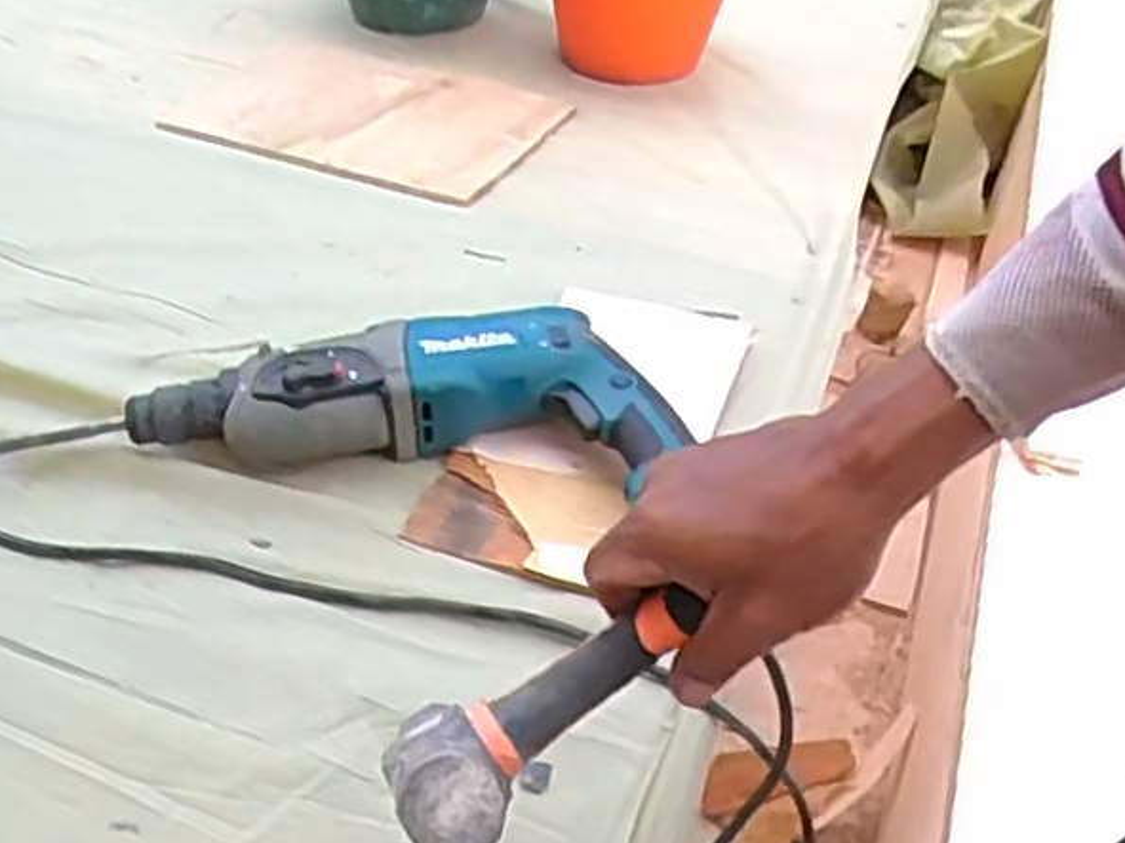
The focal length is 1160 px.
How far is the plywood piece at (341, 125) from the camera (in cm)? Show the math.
Edges: (157, 125), (574, 109)
Physical size ≈ 45.2 cm
Size in pixels = sqrt((574 - 157)^2 + (125 - 109)^2) = 417 px
Distance = focal length * physical size / size in pixels = 1160 * 45.2 / 417 = 125.7 cm
